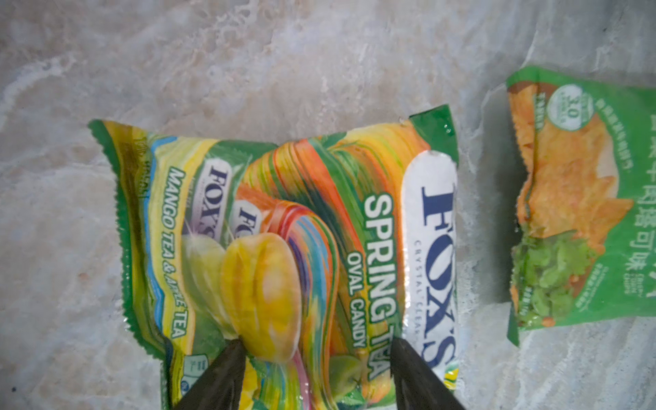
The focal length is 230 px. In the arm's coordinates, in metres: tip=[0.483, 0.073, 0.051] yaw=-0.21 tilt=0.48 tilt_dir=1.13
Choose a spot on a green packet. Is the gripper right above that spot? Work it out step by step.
Green packet: at (584, 257)
Going straight down, the gripper lands at: (313, 352)
Error right in the image ~ 0.143 m
Error up in the image ~ 0.033 m
Image right, in the arm's axes = (cos(yaw), sin(yaw)) = (cos(-0.21), sin(-0.21)) = (0.978, -0.208)
Image up, in the arm's axes = (-sin(yaw), cos(yaw)) = (0.208, 0.978)
Move = error right * image right + error up * image up = 0.143 * (0.978, -0.208) + 0.033 * (0.208, 0.978) = (0.147, 0.003) m
Target = tip + move = (0.483, 0.073) + (0.147, 0.003) = (0.630, 0.076) m
Length of the move = sqrt(0.147**2 + 0.003**2) = 0.147 m
Lined up (within 0.02 m)? 0.147 >= 0.02, so no
